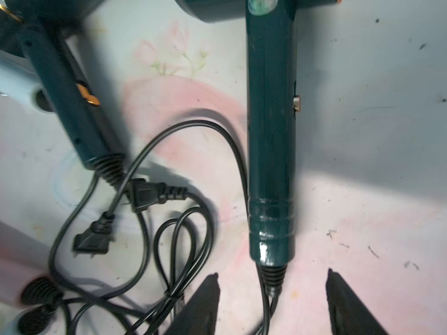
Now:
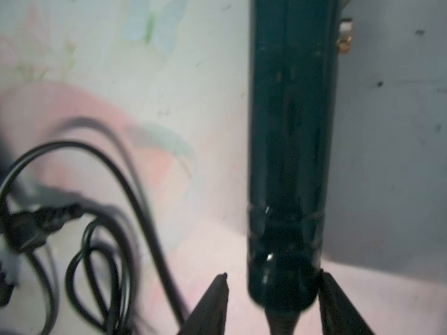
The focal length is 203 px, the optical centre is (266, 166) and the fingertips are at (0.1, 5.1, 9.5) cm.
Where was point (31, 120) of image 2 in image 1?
[156, 104]
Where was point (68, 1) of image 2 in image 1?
[207, 22]
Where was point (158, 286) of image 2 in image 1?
[247, 243]
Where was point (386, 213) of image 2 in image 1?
[442, 190]
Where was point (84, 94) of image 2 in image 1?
[208, 88]
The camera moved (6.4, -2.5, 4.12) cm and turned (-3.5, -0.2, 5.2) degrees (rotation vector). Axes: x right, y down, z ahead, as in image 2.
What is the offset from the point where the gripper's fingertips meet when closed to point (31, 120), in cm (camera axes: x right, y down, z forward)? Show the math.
In image 1: (156, 104)
Lens distortion: small
With the camera's turn undone = (156, 104) rotated by (3.5, 0.2, -5.2) degrees = (149, 101)
Parallax in x = 149 - 31 = 118 px
Pixels from centre = 149 - 266 = -117 px
Depth = (focal length × move right - pixels from centre × move ahead) / parallax = (203 × 6.4 - (-117) × 4.12) / 118 = (1299.2 - (-482.04)) / 118 = 1781.24 / 118 = 15.1 cm
Right of the camera ≈ -17.6 cm
Down from the camera ≈ -3.2 cm
Offset = (right, down, depth) - fingertips = (-17.6, -3.2, 15.1) - (0.1, 5.1, 9.5) = (-17.7, -8.3, 5.6) cm
Would closing now pinch that exact spot? no
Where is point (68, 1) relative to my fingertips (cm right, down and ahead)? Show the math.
In image 1: (207, 22)
Lens distortion: small
With the camera's turn undone = (207, 22) rotated by (3.5, 0.2, -5.2) degrees = (191, 9)
Parallax in x = 191 - 68 = 123 px
Pixels from centre = 191 - 266 = -75 px
Depth = (focal length × move right - pixels from centre × move ahead) / parallax = (203 × 6.4 - (-75) × 4.12) / 123 = (1299.2 - (-309)) / 123 = 1608.2 / 123 = 13.1 cm
Right of the camera ≈ -12.9 cm
Down from the camera ≈ -10.0 cm
Offset = (right, down, depth) - fingertips = (-12.9, -10.0, 13.1) - (0.1, 5.1, 9.5) = (-13.0, -15.1, 3.6) cm
Would closing now pinch that exact spot? no
